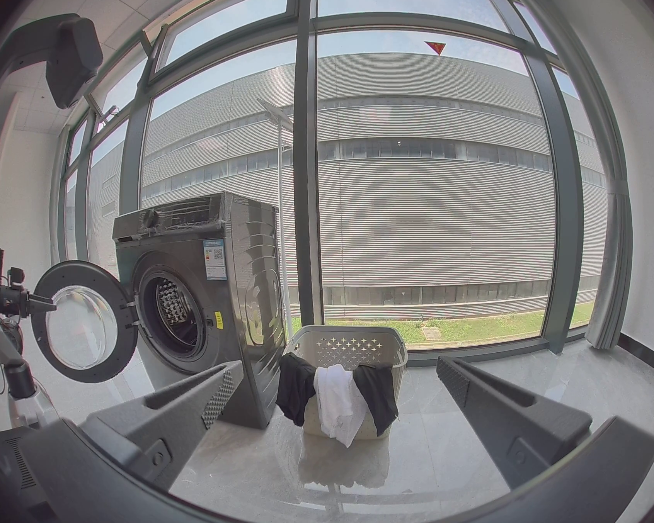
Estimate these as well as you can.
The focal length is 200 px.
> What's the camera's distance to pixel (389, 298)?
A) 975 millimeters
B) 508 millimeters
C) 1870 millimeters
A)
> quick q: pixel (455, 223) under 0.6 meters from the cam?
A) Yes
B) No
B)
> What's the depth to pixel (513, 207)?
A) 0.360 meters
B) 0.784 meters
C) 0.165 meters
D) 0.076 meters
B)
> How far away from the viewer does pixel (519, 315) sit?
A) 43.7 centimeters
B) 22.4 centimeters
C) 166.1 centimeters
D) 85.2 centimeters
D)
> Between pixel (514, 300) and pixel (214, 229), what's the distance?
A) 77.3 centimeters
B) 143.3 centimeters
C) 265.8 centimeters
B)
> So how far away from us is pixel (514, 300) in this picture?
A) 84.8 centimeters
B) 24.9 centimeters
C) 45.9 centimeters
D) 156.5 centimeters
A)
